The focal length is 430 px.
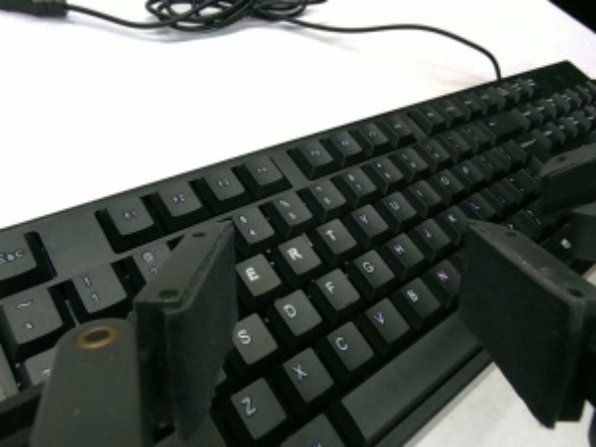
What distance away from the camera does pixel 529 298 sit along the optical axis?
7.5 centimetres

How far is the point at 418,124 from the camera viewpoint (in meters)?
0.241

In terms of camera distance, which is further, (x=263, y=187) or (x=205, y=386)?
(x=263, y=187)

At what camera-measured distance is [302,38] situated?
0.300 meters

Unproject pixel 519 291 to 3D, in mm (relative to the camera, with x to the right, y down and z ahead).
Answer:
(41, 13, 78)

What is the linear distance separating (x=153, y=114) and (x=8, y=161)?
0.067 metres

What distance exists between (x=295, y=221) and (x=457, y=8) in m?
0.345

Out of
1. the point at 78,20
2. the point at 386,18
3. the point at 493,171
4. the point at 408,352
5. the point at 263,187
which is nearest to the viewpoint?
the point at 408,352

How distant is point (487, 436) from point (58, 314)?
0.157 meters

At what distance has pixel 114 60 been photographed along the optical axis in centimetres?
23.7

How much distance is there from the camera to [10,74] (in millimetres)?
212

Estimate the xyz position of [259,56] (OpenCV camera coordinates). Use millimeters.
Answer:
(-24, -106, 274)

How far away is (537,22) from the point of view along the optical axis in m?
0.438

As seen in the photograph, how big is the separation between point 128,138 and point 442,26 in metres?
0.294

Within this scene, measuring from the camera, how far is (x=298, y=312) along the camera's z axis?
0.150 meters

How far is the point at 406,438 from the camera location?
0.140m

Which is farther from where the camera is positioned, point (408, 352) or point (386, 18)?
point (386, 18)

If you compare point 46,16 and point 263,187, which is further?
point 46,16

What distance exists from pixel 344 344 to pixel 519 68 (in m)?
0.325

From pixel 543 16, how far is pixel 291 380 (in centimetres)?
49.8

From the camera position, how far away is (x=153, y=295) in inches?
2.80

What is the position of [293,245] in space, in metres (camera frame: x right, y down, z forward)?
(-0.002, 0.008, 0.166)

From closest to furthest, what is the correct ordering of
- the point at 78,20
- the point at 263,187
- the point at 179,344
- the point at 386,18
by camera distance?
the point at 179,344 < the point at 263,187 < the point at 78,20 < the point at 386,18
